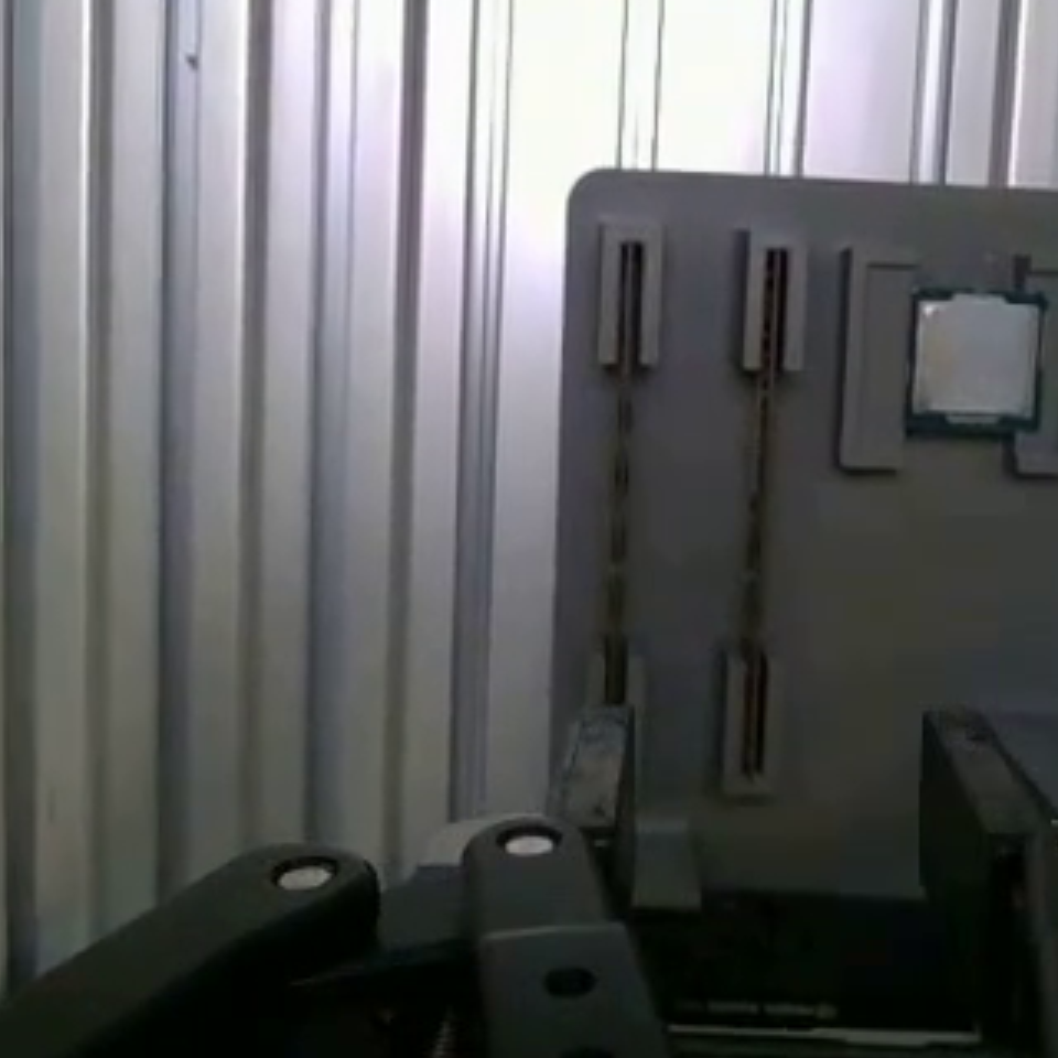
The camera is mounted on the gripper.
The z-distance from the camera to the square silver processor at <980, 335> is 0.337 m.
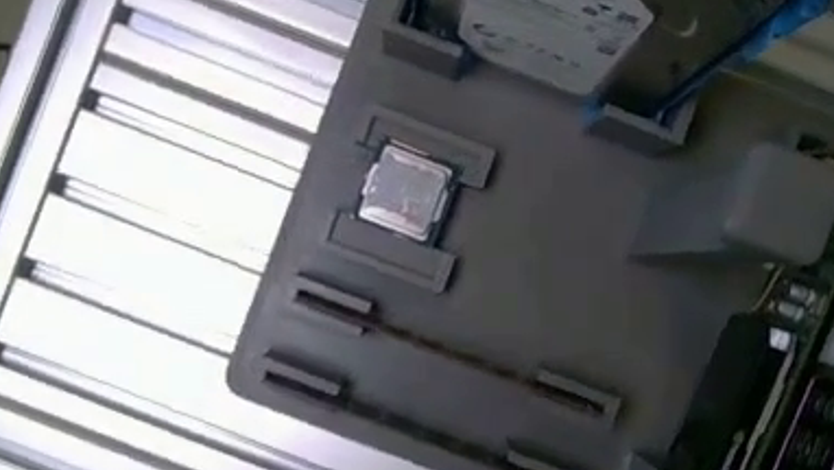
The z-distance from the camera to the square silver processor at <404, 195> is 0.358 m.
